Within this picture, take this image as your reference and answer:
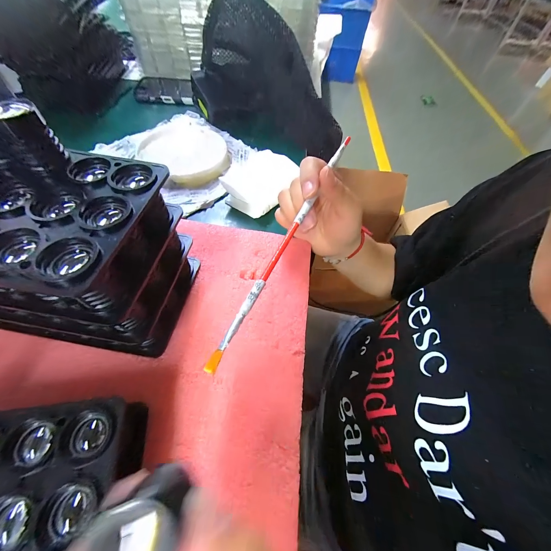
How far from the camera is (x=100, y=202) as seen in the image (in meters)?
0.139

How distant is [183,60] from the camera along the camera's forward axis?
1.498 feet

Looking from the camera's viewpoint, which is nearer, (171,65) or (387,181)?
(171,65)

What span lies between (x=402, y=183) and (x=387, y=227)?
178 mm

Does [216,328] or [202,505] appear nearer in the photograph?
[202,505]

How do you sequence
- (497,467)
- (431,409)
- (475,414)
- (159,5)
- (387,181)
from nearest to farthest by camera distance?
(497,467)
(475,414)
(431,409)
(159,5)
(387,181)

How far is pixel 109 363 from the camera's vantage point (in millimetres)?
188

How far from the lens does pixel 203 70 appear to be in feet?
1.237

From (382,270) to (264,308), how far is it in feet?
0.723

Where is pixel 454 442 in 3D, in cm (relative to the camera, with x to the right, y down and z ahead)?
(12.8, 11.9, 17.2)

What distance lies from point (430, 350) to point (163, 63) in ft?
2.111

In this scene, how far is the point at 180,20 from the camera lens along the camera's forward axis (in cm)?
40.6

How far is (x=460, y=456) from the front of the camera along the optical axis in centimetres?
16.6

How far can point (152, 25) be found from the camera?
413 millimetres

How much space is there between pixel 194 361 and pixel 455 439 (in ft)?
0.660

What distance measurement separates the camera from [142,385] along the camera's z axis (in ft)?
0.602

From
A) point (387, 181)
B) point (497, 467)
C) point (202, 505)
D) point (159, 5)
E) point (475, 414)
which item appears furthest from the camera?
point (387, 181)

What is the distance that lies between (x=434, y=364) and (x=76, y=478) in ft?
0.896

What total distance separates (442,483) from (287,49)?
1.664 feet

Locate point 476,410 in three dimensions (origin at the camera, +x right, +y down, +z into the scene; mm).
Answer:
(151, 101, 181)

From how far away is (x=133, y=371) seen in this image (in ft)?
0.614

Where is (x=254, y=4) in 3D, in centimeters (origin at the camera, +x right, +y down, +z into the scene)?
(-2.7, -34.6, 30.9)
